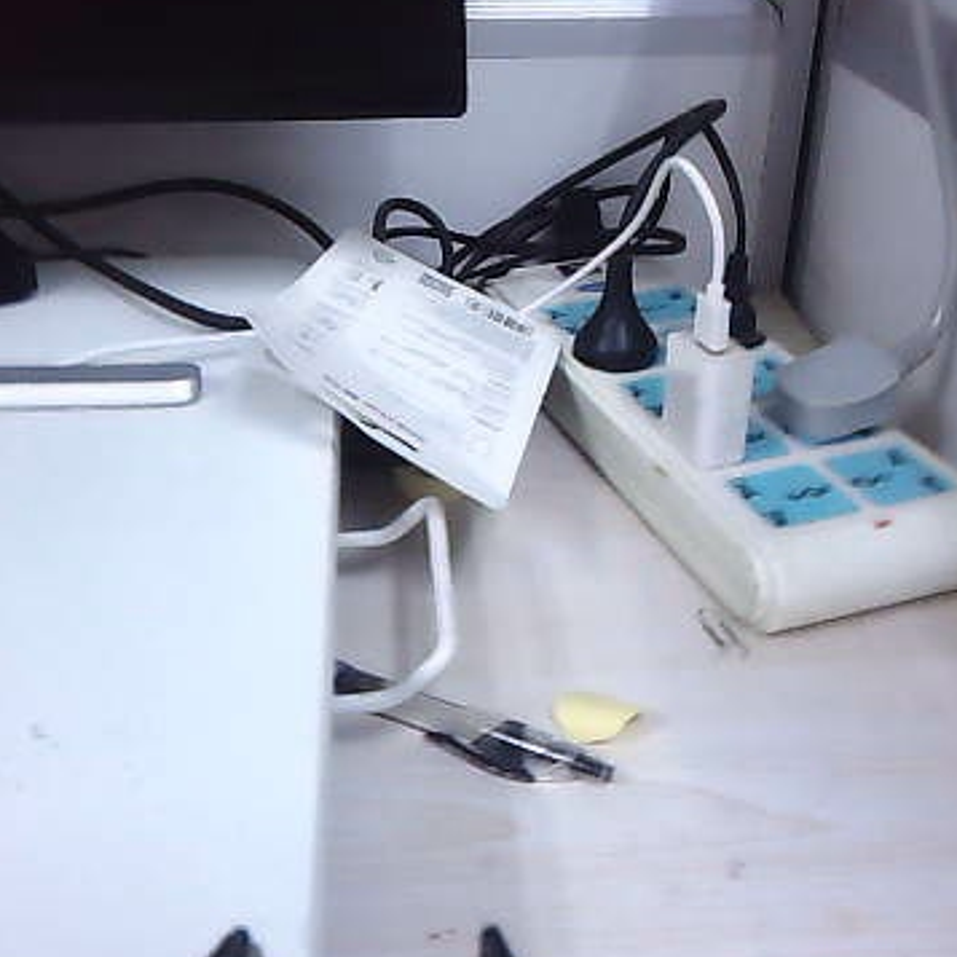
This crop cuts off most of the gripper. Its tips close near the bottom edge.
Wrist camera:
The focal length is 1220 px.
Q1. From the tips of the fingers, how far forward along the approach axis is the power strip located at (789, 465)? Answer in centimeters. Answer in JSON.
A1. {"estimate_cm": 31.5}

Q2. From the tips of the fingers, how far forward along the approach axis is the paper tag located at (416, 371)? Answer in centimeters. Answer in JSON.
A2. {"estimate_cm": 33.9}

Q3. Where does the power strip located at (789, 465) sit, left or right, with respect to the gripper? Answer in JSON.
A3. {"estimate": "right"}

